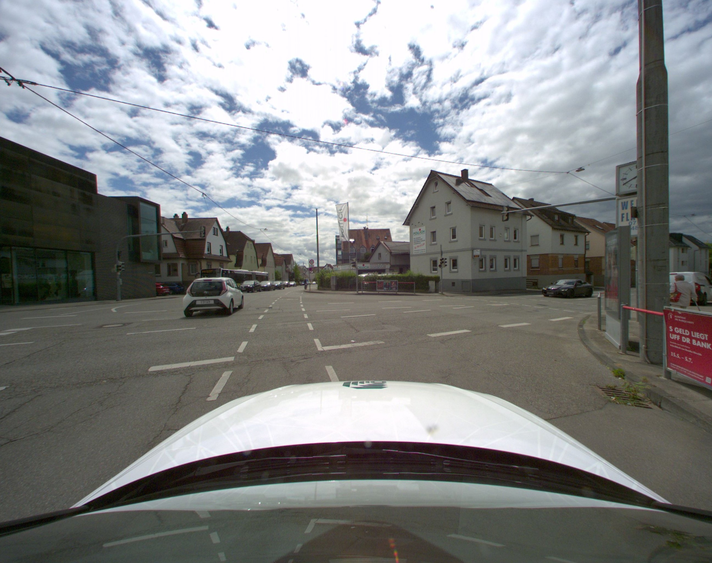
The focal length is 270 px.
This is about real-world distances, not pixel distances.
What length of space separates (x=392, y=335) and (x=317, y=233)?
105 feet

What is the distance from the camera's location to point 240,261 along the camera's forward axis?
50.0 m

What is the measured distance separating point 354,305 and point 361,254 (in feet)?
159

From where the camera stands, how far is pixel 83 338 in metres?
6.22

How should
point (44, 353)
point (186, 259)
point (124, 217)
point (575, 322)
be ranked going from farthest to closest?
point (186, 259) → point (124, 217) → point (575, 322) → point (44, 353)

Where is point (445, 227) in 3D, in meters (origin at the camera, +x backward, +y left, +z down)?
(-28.19, -8.98, -5.49)

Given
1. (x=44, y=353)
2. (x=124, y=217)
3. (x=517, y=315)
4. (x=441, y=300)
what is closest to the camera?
(x=44, y=353)

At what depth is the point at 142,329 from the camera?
715 centimetres

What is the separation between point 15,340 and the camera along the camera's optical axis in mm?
5981

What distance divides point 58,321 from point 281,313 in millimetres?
7148

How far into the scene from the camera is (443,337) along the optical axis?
22.7 feet

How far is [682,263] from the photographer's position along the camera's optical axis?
59.8 m

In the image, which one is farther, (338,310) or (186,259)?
(186,259)

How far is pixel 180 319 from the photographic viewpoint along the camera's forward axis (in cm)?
882

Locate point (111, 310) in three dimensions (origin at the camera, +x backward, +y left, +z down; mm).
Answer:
(-12057, 11315, 1367)

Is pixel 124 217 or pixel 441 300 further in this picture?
pixel 124 217

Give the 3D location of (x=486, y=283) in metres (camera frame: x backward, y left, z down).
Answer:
(-26.47, -12.45, 0.31)

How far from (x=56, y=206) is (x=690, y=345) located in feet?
98.0

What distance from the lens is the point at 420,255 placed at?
104 feet

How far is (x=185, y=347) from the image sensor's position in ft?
17.9

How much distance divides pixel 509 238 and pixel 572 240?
13.4m

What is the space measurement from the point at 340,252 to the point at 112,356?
61287 mm

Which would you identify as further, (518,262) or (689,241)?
(689,241)
